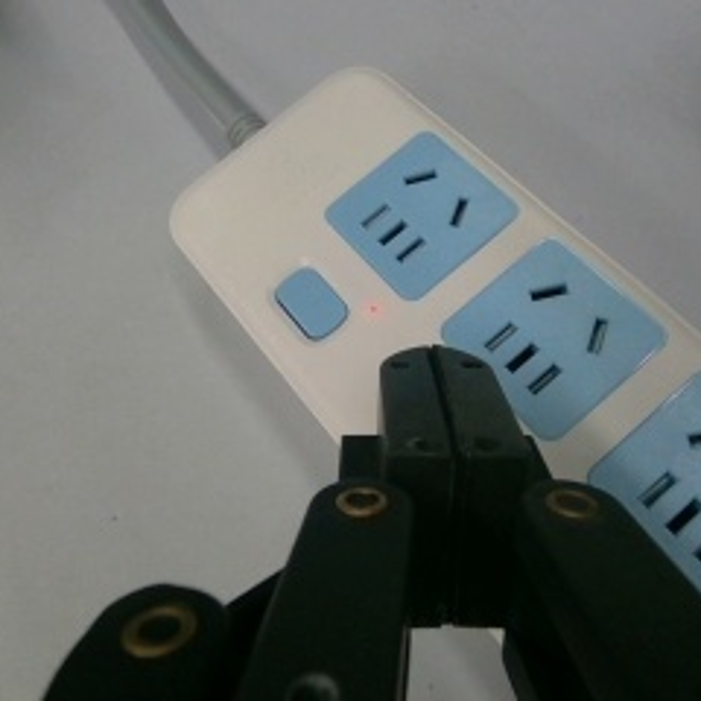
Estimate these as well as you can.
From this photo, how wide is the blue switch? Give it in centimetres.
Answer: 1.1 cm.
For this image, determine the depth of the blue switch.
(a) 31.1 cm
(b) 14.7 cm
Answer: (b) 14.7 cm
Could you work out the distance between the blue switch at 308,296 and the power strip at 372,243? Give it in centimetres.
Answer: 1.9 cm.
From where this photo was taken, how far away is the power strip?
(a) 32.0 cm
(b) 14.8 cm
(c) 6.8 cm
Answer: (b) 14.8 cm
